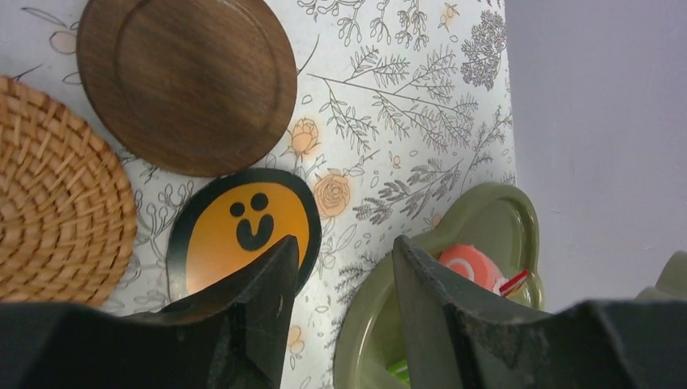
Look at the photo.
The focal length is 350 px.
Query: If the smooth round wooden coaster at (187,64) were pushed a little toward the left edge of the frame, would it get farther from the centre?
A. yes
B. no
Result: A
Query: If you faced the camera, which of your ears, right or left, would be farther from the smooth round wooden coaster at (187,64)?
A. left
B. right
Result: A
